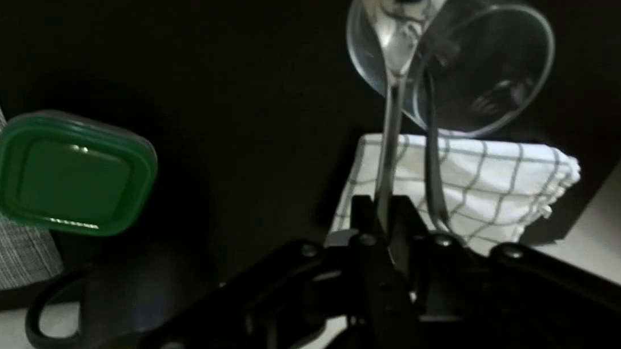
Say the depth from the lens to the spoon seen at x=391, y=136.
16.1 cm or so.
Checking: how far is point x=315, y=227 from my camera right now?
It's 40.7 cm away.
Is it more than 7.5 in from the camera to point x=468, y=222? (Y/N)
Y.
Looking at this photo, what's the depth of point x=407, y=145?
It's 35.0 cm away.
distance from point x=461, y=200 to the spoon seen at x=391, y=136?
Somewhere around 26.0 cm.
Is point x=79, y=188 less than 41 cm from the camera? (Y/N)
Y.
